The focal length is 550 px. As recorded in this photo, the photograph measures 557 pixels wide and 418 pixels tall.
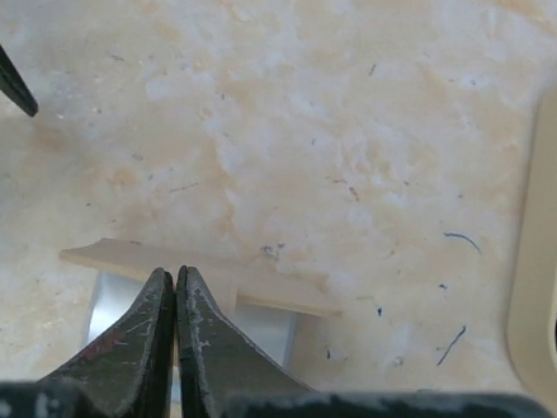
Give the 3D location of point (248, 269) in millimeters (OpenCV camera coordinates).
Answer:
(-16, 31, 281)

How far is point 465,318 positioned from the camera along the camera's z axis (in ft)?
0.968

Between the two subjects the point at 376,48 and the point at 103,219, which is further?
the point at 376,48

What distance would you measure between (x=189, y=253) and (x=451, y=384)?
0.476 ft

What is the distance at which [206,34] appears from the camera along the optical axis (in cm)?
31.0

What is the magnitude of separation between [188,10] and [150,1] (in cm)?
2.3

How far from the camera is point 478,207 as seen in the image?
0.309 meters

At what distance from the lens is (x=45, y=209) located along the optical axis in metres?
0.278

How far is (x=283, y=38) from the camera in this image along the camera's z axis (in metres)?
0.316

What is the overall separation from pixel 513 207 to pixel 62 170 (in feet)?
0.791

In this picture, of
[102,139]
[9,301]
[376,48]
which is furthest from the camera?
[376,48]

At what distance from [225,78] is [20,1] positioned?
0.425ft

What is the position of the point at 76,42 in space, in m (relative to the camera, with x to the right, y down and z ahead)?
(-0.115, -0.095, 0.300)

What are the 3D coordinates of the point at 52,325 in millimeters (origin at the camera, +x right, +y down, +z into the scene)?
(-115, 60, 267)

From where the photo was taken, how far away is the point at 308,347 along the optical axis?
0.925 feet

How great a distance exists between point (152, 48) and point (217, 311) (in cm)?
23.1

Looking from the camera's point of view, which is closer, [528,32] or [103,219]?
[103,219]

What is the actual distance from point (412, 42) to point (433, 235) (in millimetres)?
111

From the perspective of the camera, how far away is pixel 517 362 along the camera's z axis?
28.4 centimetres

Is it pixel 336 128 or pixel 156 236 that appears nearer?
pixel 156 236

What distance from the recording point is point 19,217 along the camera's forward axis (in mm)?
275

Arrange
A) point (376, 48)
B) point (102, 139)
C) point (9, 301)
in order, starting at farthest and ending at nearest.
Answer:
point (376, 48) > point (102, 139) > point (9, 301)

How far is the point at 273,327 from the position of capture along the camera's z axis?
271 mm
